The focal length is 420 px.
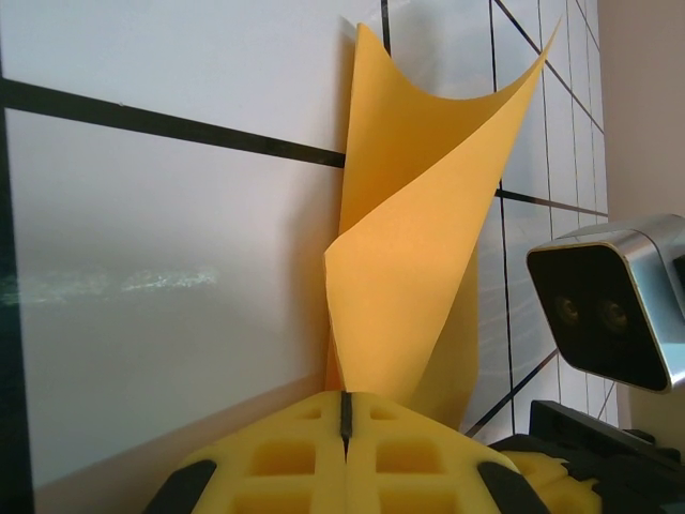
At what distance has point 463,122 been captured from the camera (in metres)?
0.125

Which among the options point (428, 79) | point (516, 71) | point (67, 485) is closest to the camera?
point (67, 485)

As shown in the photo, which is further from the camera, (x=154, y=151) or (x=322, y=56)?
(x=322, y=56)

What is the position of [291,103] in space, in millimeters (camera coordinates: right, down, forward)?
(-11, -36, 98)

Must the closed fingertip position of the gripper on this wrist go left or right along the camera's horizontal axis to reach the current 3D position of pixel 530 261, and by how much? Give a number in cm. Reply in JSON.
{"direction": "right", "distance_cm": 6.0}

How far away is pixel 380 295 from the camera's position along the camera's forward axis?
101 millimetres

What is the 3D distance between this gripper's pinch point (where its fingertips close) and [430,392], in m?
0.053

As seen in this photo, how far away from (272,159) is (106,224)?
0.039m

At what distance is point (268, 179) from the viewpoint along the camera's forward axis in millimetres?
92

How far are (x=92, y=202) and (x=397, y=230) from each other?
6.3 centimetres

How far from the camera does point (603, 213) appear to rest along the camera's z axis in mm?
487

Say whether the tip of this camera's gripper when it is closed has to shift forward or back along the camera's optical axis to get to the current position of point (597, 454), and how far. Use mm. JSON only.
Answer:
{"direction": "forward", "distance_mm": 33}

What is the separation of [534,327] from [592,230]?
133 millimetres

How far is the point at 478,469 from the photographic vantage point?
6.1 centimetres

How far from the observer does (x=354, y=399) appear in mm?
85

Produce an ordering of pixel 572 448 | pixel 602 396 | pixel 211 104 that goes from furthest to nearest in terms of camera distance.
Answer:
1. pixel 602 396
2. pixel 572 448
3. pixel 211 104

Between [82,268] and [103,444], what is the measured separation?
1.06 inches

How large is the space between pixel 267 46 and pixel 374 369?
7.8cm

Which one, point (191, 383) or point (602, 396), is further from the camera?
point (602, 396)

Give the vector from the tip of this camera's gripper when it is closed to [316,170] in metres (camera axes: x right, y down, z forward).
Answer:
(-0.007, -0.056, 0.010)

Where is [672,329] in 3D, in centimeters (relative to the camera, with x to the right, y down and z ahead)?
(8.1, 1.7, 10.2)

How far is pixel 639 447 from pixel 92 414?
14.0cm

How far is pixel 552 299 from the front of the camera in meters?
0.134

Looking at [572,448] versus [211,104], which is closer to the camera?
[211,104]

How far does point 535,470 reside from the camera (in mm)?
114

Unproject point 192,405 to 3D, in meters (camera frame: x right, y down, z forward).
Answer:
(-0.027, 0.026, 0.076)

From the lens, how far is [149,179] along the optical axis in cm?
7.1
